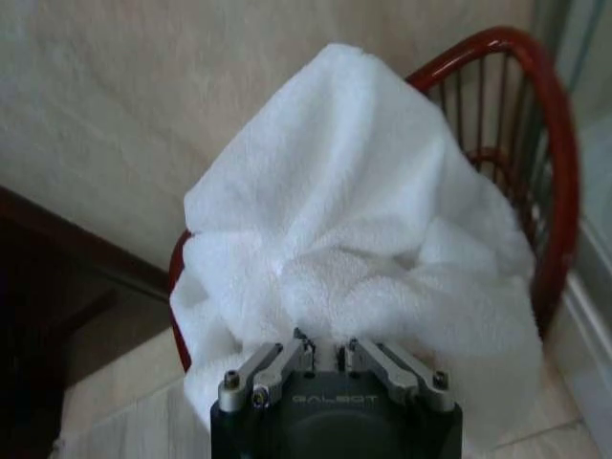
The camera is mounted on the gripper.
Give the pixel coordinates of the towel.
column 363, row 249
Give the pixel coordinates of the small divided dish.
I don't see a small divided dish.
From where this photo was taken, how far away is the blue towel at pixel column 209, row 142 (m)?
I'd need a view that shows the blue towel, and this one doesn't.
